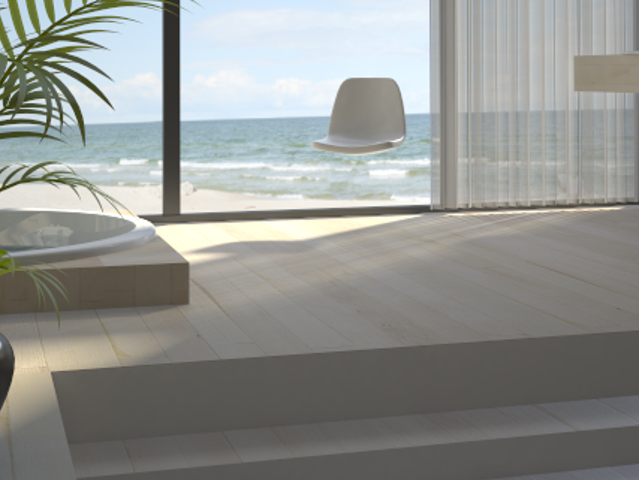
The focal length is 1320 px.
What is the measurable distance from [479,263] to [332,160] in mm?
11924

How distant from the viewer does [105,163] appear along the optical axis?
1635 centimetres

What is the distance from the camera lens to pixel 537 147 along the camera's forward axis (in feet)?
21.5

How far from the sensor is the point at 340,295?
420cm

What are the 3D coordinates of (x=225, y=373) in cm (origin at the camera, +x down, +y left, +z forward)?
(32, 23, 330)

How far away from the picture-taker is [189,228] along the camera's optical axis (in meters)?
6.06

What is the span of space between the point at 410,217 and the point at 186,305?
8.17 ft

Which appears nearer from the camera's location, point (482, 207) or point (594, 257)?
point (594, 257)

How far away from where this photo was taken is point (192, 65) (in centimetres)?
1639

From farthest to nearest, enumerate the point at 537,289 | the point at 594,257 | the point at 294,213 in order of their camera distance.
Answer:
the point at 294,213 > the point at 594,257 > the point at 537,289

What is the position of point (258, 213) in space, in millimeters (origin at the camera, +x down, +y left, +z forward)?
(-131, 288, 6332)

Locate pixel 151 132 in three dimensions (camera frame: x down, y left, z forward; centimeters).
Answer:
(-133, 206, 1641)

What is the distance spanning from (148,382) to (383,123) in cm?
302

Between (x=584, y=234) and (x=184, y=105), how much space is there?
11250mm

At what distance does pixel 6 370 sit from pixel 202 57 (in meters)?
14.2

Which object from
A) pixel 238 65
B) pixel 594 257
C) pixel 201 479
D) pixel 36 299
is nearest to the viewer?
pixel 201 479

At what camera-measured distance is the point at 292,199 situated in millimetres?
16755

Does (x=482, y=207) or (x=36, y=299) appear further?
(x=482, y=207)

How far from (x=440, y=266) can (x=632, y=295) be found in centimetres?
85

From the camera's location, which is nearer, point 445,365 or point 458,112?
point 445,365

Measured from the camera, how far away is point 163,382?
327 centimetres

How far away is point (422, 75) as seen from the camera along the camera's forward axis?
16.6 meters

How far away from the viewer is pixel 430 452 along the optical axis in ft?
10.4
